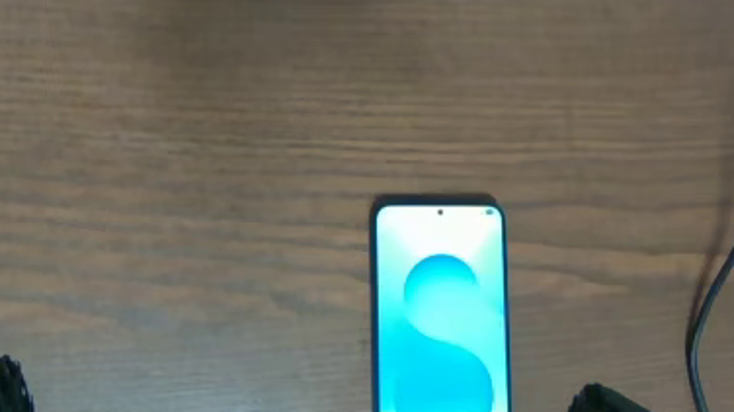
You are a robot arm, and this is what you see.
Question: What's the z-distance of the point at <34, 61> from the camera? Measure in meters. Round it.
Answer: Looks like 0.30 m.

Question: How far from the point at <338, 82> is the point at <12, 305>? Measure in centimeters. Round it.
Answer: About 20 cm.

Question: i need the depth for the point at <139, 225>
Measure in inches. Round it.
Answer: It's 12 in away.

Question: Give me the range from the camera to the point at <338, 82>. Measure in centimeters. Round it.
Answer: 35 cm from the camera.

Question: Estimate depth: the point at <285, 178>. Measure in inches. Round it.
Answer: Depth: 13 in.

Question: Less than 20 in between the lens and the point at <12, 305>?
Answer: Yes

